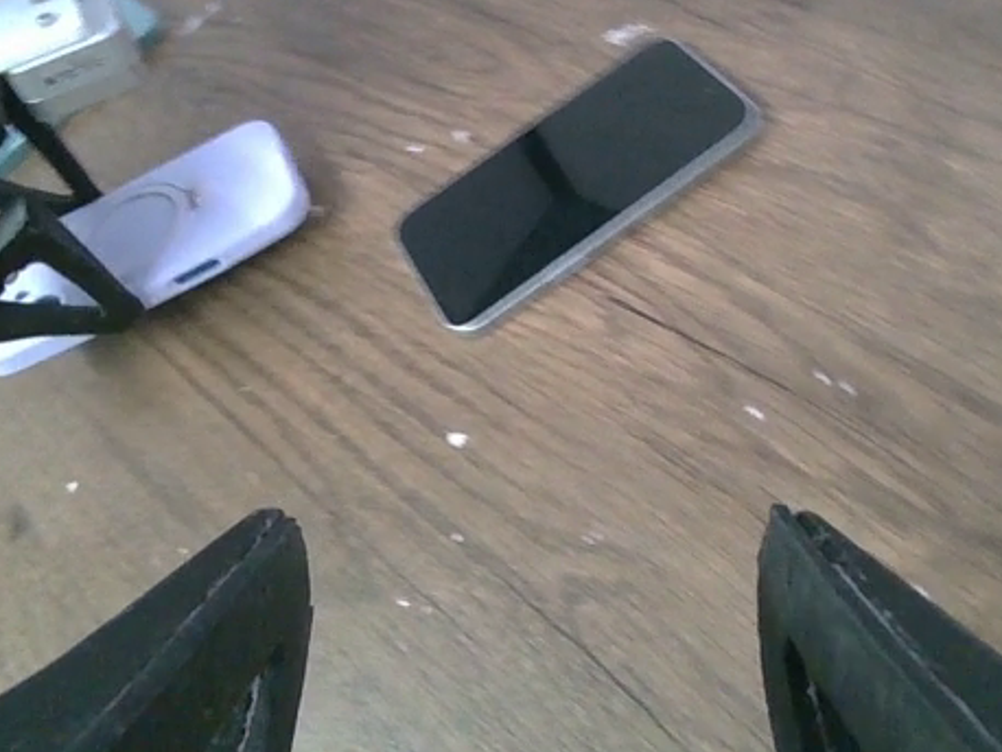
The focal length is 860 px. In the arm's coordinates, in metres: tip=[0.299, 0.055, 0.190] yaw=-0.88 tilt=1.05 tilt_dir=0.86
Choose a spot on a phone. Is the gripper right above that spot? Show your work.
Phone: pixel (532, 210)
Going straight down, the gripper lands at: (716, 721)
Error right in the image: about -0.051 m
Error up in the image: about 0.183 m
Image right, in the arm's axes = (cos(yaw), sin(yaw)) = (cos(-0.88), sin(-0.88)) = (0.637, -0.771)
Image up, in the arm's axes = (-sin(yaw), cos(yaw)) = (0.771, 0.637)
Move = error right * image right + error up * image up = -0.051 * (0.637, -0.771) + 0.183 * (0.771, 0.637) = (0.109, 0.156) m
Goal = tip + move = (0.299, 0.055) + (0.109, 0.156) = (0.408, 0.211) m
Length of the move = sqrt(0.109^2 + 0.156^2) = 0.190 m
Lined up (within 0.02 m)? 0.190 >= 0.02, so no
